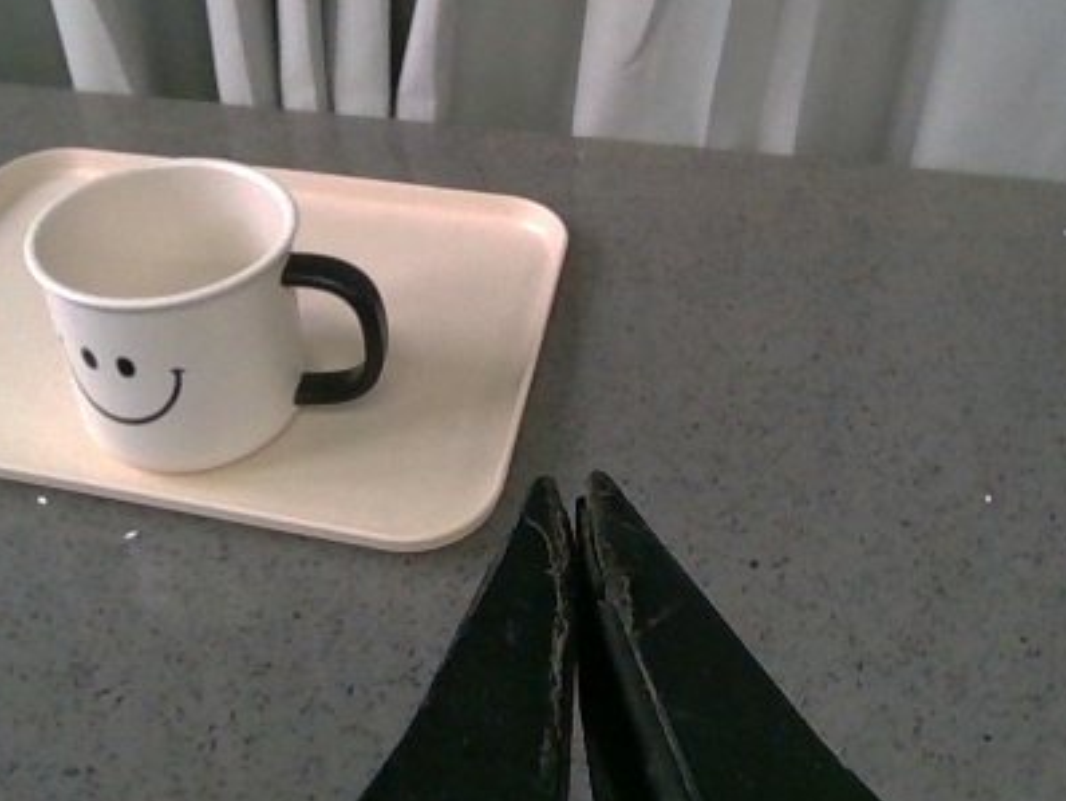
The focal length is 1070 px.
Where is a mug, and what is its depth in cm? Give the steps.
Location: (167, 266)
Edges: (161, 165), (263, 442)
Size in the image = √((263 − 161)² + (442 − 165)²) = 295 px
Real size ≈ 11.4 cm
Distance from the camera = focal length × real size / size in the image = 1070 × 11.4 / 295 = 41.3 cm
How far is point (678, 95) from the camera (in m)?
0.589
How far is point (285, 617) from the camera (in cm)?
35.0
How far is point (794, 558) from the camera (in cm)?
37.0
